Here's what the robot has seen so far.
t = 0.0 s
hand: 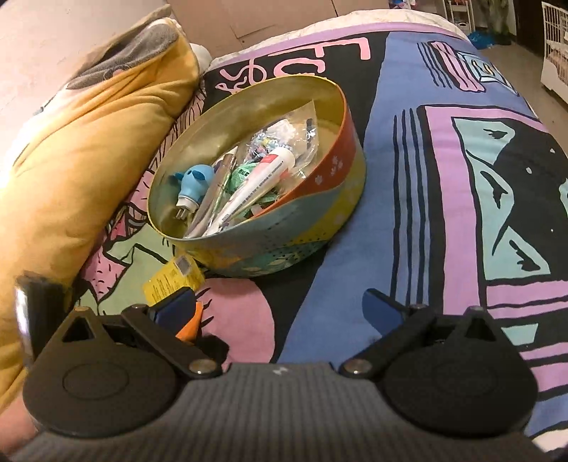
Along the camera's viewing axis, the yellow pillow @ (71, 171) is 37 cm out.
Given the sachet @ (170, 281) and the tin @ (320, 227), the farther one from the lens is the sachet.
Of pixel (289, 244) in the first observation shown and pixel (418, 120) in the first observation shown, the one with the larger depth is pixel (418, 120) in the first observation shown.
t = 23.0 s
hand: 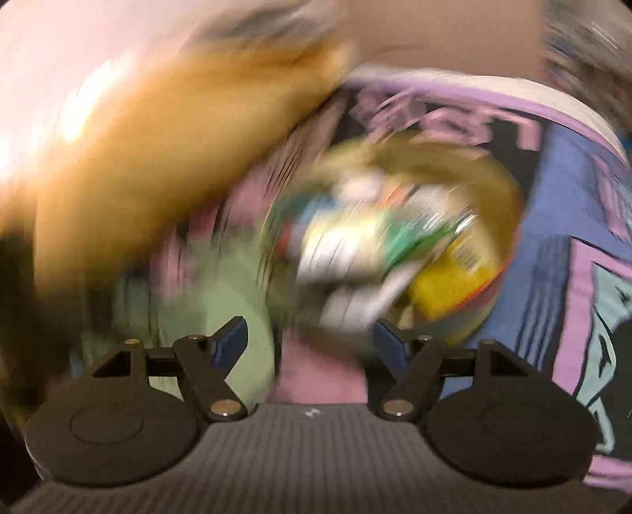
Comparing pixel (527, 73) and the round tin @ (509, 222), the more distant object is pixel (527, 73).
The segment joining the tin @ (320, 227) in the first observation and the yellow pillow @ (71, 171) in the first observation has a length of 46 cm.
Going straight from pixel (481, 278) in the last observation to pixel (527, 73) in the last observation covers 198 cm.
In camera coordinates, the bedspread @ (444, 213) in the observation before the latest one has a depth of 22 cm.
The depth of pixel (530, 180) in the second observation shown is 35 cm.
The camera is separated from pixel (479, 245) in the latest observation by 30 cm.
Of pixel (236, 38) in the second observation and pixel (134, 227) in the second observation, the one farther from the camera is pixel (236, 38) in the second observation.
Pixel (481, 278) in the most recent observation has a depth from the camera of 28 cm.
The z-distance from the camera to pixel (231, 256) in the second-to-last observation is 24 cm.
